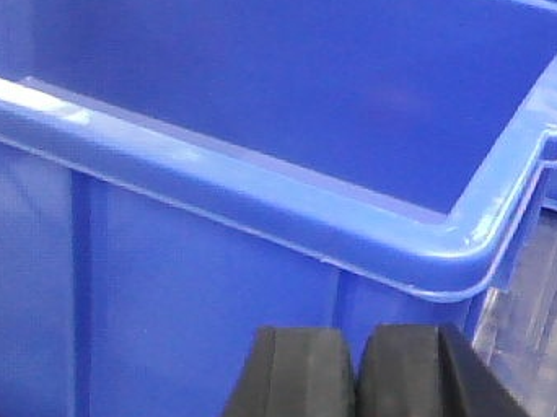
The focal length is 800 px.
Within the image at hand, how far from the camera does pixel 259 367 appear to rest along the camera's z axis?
0.338 feet

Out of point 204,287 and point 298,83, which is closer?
point 204,287

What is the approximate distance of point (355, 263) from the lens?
233 millimetres

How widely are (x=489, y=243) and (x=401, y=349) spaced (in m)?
0.127

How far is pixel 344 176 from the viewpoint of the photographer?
0.609m

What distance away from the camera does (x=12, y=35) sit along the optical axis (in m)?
0.684

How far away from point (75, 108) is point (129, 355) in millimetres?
96

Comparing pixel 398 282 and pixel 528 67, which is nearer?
pixel 398 282

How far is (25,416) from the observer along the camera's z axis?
35.4 cm

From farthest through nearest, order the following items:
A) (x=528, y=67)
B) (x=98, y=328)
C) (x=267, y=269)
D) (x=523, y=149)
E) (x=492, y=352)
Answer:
(x=528, y=67)
(x=492, y=352)
(x=98, y=328)
(x=523, y=149)
(x=267, y=269)

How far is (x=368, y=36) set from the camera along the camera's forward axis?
0.560 meters

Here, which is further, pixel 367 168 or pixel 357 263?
pixel 367 168

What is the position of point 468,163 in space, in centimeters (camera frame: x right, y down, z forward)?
(13.3, -3.1, 55.8)

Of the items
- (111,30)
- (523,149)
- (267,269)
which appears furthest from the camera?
(111,30)

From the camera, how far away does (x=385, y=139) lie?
58.2 centimetres

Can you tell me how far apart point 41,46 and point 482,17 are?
14.91 inches

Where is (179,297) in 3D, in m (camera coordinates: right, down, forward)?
(-0.034, 0.031, 0.285)

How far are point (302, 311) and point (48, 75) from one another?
51.2cm

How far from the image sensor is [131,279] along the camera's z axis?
0.293 meters

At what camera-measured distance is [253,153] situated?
0.634 metres

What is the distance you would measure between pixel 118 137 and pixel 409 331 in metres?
0.168

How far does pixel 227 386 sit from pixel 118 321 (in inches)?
1.89

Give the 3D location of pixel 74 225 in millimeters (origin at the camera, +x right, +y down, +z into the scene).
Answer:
(-70, 6, 287)
